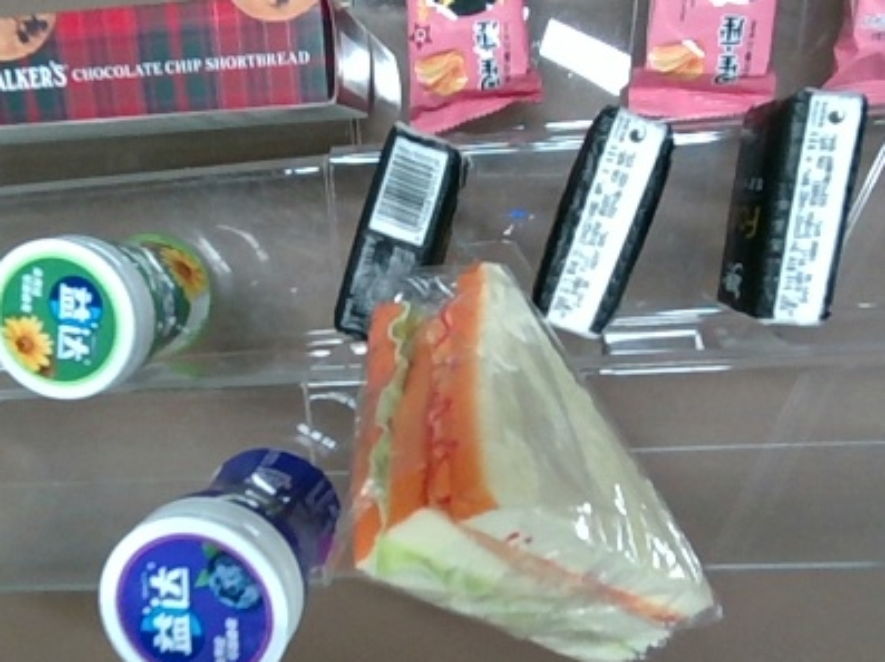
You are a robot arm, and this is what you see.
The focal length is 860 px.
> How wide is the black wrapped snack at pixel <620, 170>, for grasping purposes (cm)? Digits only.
3
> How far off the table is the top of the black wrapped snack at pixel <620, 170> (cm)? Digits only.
14
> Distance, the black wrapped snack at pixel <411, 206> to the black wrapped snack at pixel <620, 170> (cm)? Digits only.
7
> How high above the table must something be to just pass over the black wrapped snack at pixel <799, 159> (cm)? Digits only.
14
